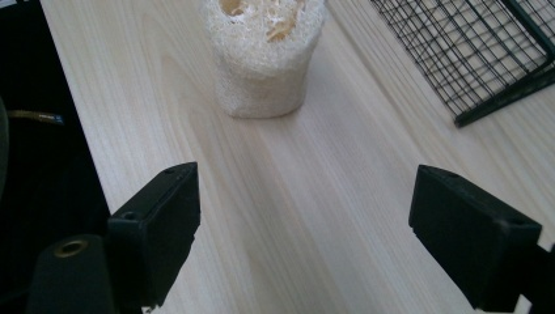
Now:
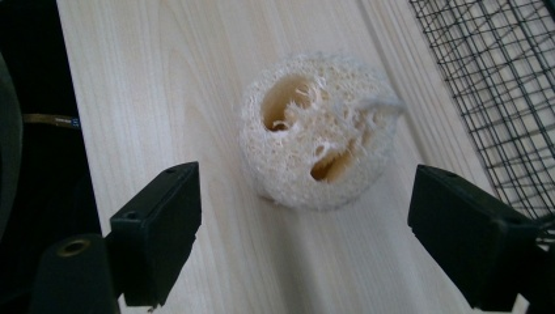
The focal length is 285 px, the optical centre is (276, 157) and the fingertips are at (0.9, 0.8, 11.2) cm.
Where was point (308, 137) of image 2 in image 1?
[260, 15]
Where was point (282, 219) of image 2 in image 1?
[257, 133]
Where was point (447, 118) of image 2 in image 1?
[387, 43]
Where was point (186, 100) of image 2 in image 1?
[161, 52]
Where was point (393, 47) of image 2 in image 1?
out of view
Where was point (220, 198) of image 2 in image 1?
[201, 125]
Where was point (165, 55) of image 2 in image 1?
[138, 19]
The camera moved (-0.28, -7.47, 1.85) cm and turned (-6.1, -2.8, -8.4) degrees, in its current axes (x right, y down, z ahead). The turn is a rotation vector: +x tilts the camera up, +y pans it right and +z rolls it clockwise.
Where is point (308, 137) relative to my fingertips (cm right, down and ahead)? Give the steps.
In image 1: (260, 15)
Lens distortion: small
With the camera's turn undone = (260, 15) rotated by (6.1, 2.8, 8.4) degrees = (298, -25)
Disparity in y = -25 − 137 = -162 px
Pixels from centre = -25 − 157 = -182 px
Depth = (focal length × move down − pixels from centre × move ahead) ÷ disparity = (285 × (-7.47) − (-182) × 1.85) ÷ (-162) = (-2128.95 − (-336.7)) ÷ (-162) = -1792.25 ÷ (-162) = 11.1 cm
Right of the camera = (x − centre x) × depth ÷ focal length = (308 − 276) × 11.1 ÷ 285 = 1.2 cm
Down from the camera = (y − centre y) × depth ÷ focal length = (137 − 157) × 11.1 ÷ 285 = -0.8 cm
Offset = (right, down, depth) − fingertips = (1.2, -0.8, 11.1) − (0.9, 0.8, 11.2) = (0.3, -1.6, -0.1) cm
Would closing now pinch that exact spot? maybe
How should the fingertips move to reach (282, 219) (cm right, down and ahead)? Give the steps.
In image 1: (257, 133)
Lens distortion: small
With the camera's turn undone = (257, 133) rotated by (6.1, 2.8, 8.4) degrees = (277, 101)
Disparity in y = 101 − 219 = -118 px
Pixels from centre = 101 − 157 = -56 px
Depth = (focal length × move down − pixels from centre × move ahead) ÷ disparity = (285 × (-7.47) − (-56) × 1.85) ÷ (-118) = (-2128.95 − (-103.6)) ÷ (-118) = -2025.35 ÷ (-118) = 17.2 cm
Right of the camera = (x − centre x) × depth ÷ focal length = (282 − 276) × 17.2 ÷ 285 = 0.4 cm
Down from the camera = (y − centre y) × depth ÷ focal length = (219 − 157) × 17.2 ÷ 285 = 3.7 cm
Offset = (right, down, depth) − fingertips = (0.4, 3.7, 17.2) − (0.9, 0.8, 11.2) = (-0.5, 2.9, 6.0) cm
Would closing now pinch that exact spot? no
